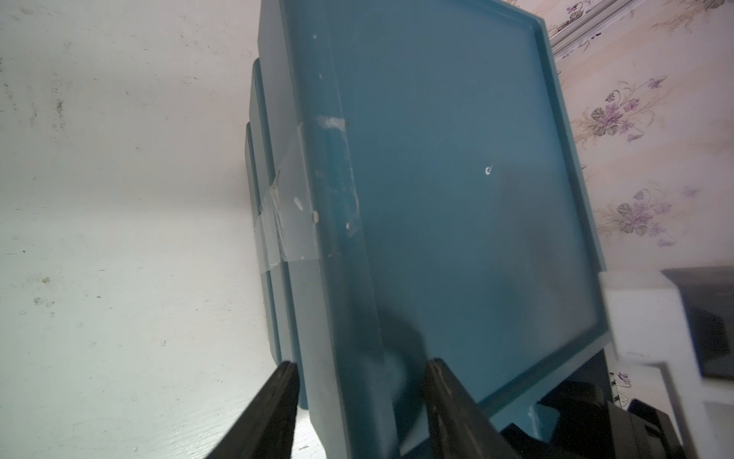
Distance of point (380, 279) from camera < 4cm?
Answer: no
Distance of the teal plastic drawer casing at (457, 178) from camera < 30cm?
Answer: yes
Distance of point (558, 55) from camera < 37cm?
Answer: no
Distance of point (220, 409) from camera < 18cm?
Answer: no
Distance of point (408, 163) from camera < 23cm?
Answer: yes
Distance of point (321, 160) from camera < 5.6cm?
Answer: no
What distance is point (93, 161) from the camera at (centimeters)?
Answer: 23.1cm
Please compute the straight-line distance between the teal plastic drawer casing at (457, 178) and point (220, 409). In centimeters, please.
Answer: 28.5cm
